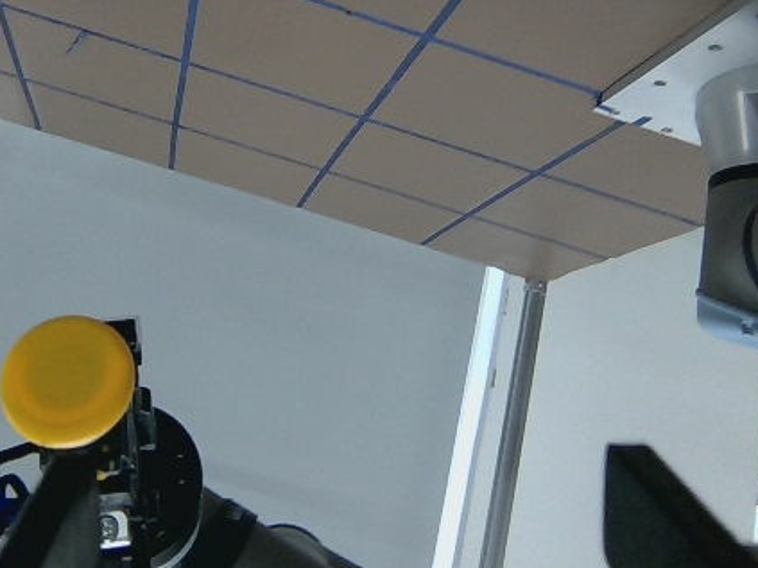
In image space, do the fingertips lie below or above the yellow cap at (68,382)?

Below

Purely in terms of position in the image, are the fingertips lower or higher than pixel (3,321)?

Lower

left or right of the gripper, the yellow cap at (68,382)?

Left

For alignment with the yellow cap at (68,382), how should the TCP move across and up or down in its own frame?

Left: 0.083 meters, then down: 0.022 meters

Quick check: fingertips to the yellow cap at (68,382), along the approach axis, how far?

0.111 meters

